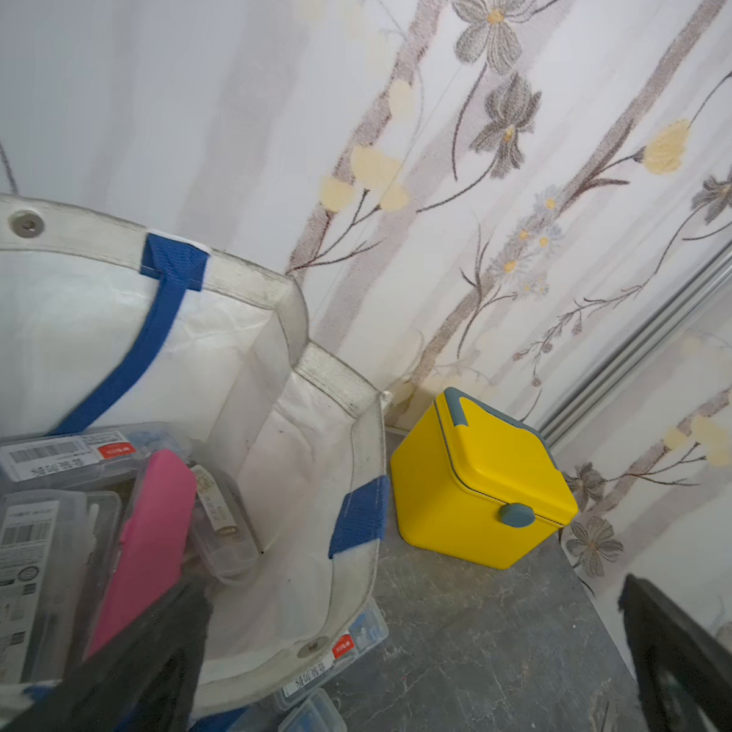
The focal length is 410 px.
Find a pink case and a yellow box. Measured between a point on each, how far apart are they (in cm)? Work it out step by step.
Pink case: pixel (154, 532), depth ~ 28.0 cm
Yellow box: pixel (479, 486), depth ~ 47.2 cm
Gap across the image ~ 25.5 cm
Depth gap = 47.2 - 28.0 = 19.2 cm
Total distance = sqrt(gap across the image**2 + depth gap**2) = sqrt(25.5**2 + 19.2**2) = 31.9 cm
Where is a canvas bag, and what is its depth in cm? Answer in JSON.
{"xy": [32, 331], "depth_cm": 25.8}
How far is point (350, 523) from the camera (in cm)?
22.7
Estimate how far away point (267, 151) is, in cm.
41.9
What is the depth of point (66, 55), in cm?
33.2
